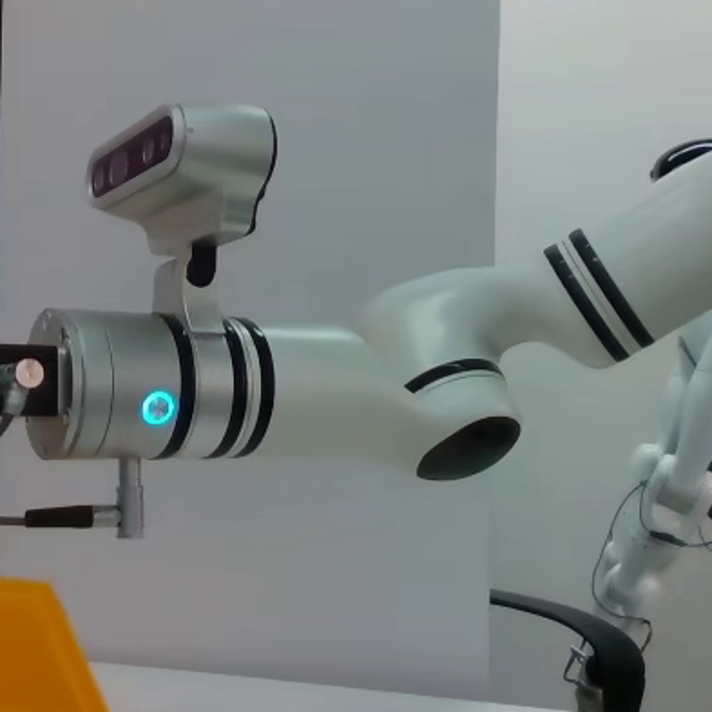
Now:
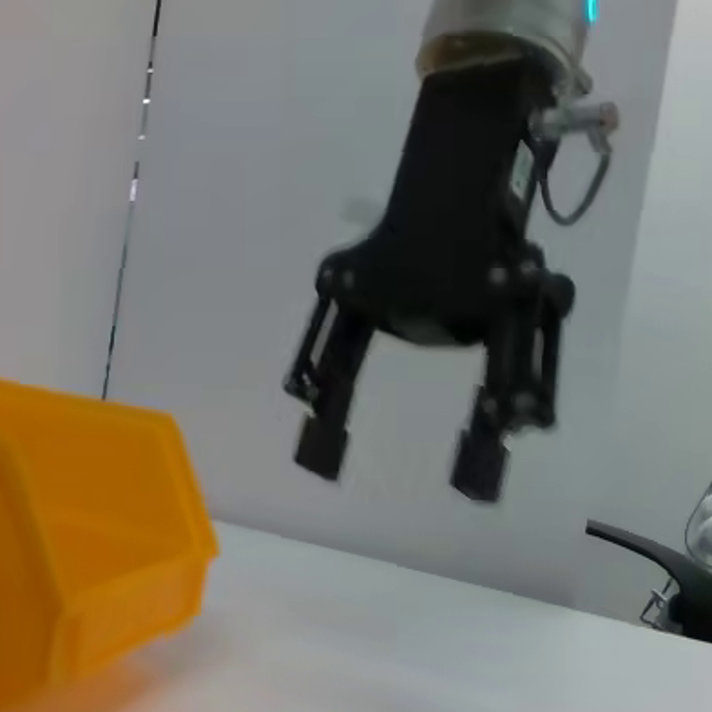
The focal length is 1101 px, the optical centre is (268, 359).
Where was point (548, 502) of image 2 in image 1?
[448, 595]
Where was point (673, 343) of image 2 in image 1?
[553, 399]
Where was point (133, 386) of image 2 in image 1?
[14, 534]
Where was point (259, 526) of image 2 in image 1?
[164, 662]
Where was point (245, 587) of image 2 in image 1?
out of view
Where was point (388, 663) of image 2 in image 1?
out of view
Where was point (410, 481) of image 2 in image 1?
[310, 592]
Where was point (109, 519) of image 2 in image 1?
out of view
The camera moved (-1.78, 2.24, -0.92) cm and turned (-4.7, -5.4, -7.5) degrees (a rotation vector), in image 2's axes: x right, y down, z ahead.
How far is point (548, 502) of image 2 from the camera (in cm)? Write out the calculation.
Match in image 1: (448, 595)
Lens distortion: small
Without the rotation = (448, 595) rotated by (4.7, 5.4, 7.5) degrees = (526, 534)
Parallax in y = 534 - 502 = 32 px
Pixels from centre = 534 - 359 = 175 px
Depth = (focal length * move down - pixels from centre * move ahead) / parallax = (1101 * 2.24 - 175 * (-0.92)) / 32 = (2466.24 - (-161)) / 32 = 2627.24 / 32 = 82.1 cm
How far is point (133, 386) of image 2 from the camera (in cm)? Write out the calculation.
Match in image 1: (14, 534)
Lens distortion: small
Without the rotation = (14, 534) rotated by (4.7, 5.4, 7.5) degrees = (109, 413)
Parallax in y = 413 - 386 = 27 px
Pixels from centre = 413 - 359 = 54 px
Depth = (focal length * move down - pixels from centre * move ahead) / parallax = (1101 * 2.24 - 54 * (-0.92)) / 27 = (2466.24 - (-49.68)) / 27 = 2515.92 / 27 = 93.2 cm
